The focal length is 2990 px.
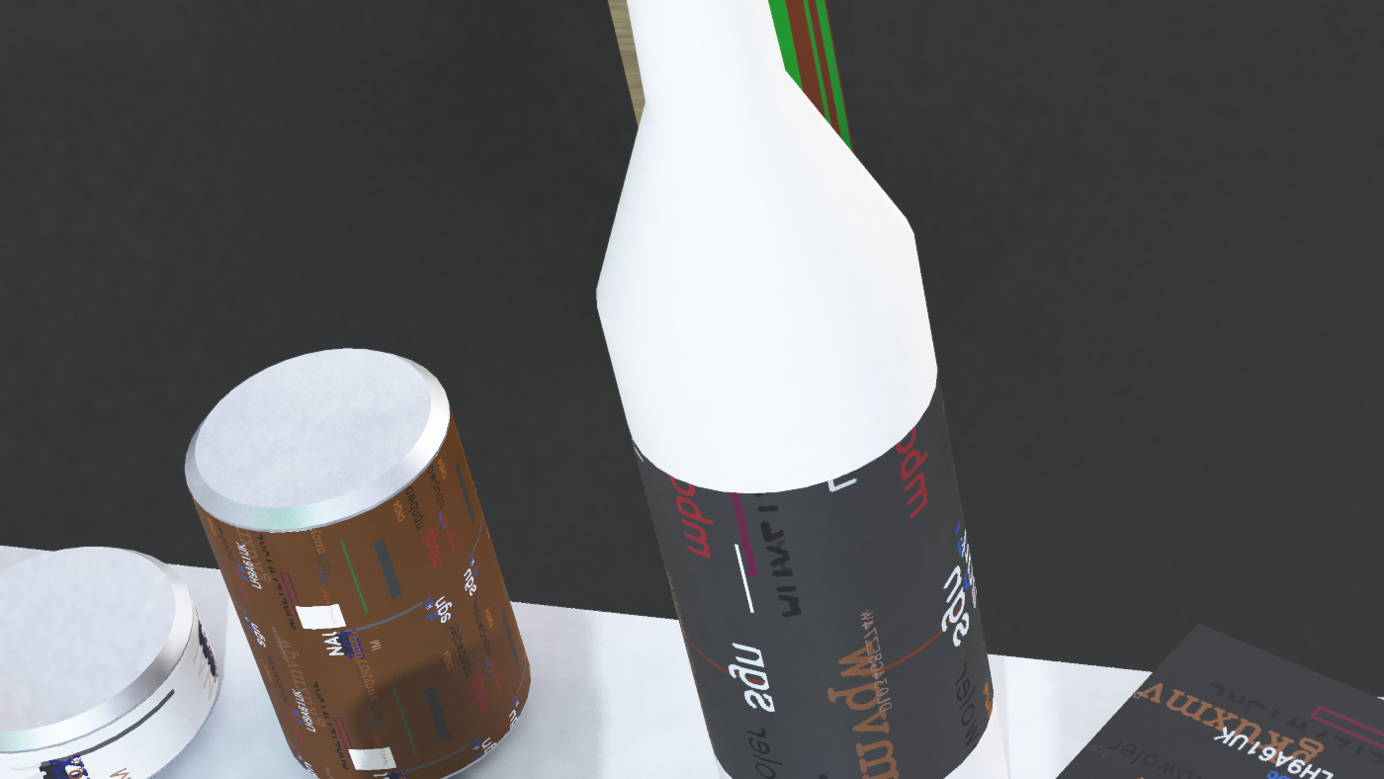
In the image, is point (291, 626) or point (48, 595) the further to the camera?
point (48, 595)

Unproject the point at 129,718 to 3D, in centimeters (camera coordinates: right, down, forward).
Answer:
(-16.1, 9.4, 85.7)

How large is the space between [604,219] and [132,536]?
47.2 centimetres

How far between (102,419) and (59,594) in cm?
149.2

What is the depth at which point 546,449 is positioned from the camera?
2.23m

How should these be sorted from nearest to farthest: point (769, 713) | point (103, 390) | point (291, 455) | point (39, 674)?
point (769, 713) → point (291, 455) → point (39, 674) → point (103, 390)

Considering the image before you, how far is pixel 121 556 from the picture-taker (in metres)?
0.90

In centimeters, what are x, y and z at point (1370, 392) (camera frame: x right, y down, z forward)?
(47.8, 0.2, 210.6)

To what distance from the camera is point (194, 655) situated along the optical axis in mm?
878

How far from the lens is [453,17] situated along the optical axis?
8.974 ft

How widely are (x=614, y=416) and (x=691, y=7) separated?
1610 millimetres

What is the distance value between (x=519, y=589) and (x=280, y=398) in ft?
4.26

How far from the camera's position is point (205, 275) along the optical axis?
97.97 inches

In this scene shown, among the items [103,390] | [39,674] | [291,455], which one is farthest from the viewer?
[103,390]

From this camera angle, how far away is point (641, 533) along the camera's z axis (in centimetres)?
213.5

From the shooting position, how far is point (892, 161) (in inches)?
95.70

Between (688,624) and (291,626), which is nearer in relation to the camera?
(688,624)

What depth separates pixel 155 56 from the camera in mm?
2780

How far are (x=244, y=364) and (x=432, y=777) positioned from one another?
1.57 m

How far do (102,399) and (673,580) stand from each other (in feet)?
5.59

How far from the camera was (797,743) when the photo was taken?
74.8cm

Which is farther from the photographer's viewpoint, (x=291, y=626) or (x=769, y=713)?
(x=291, y=626)

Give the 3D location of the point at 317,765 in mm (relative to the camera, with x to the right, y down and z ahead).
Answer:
(-107, 107, 852)
